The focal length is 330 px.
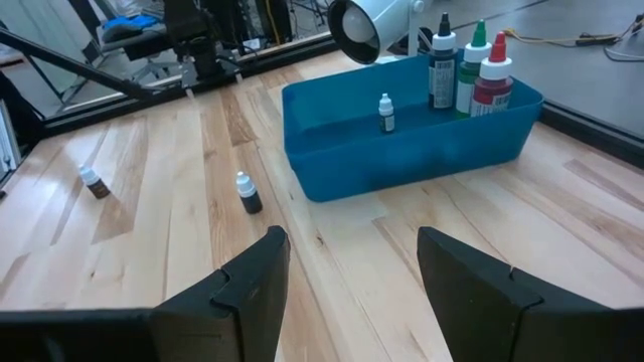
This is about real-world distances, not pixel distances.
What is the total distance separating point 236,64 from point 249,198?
0.482m

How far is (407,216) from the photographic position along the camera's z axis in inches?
12.28

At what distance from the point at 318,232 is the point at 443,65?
0.269 m

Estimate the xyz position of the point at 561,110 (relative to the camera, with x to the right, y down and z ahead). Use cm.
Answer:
(27.9, -8.5, 37.6)

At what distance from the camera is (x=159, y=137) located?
1.833 ft

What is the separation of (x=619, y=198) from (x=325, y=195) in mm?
264

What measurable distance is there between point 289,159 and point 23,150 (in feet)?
2.038

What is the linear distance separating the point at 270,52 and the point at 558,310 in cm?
80.3

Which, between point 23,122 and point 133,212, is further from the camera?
point 23,122

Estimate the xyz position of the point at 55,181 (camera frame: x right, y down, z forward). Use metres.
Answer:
(-0.413, -0.002, 0.500)

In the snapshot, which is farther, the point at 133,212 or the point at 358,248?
the point at 133,212

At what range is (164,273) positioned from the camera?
1.020 feet

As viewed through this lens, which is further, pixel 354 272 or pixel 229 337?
pixel 354 272

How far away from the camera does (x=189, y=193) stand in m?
0.407

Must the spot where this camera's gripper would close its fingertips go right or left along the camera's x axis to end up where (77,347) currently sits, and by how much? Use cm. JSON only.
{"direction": "left", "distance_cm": 3.8}

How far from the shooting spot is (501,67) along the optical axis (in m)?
0.306

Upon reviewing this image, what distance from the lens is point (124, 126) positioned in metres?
0.631

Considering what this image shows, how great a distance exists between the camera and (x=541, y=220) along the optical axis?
0.921ft

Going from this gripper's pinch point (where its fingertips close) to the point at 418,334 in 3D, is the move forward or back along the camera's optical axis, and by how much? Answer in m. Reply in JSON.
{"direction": "forward", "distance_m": 0.116}

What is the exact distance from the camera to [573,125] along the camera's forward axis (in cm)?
35.7

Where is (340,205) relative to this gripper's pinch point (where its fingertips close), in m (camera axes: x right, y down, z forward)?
(0.008, 0.005, 0.232)

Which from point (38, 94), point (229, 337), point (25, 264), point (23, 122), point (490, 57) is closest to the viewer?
point (229, 337)

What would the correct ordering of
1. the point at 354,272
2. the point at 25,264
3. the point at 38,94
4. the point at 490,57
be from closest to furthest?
1. the point at 354,272
2. the point at 490,57
3. the point at 25,264
4. the point at 38,94

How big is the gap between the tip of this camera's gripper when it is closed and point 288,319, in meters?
0.171

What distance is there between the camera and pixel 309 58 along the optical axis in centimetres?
75.2

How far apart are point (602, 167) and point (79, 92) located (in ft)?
14.860

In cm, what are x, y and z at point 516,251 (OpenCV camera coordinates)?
(15.7, 5.6, 26.2)
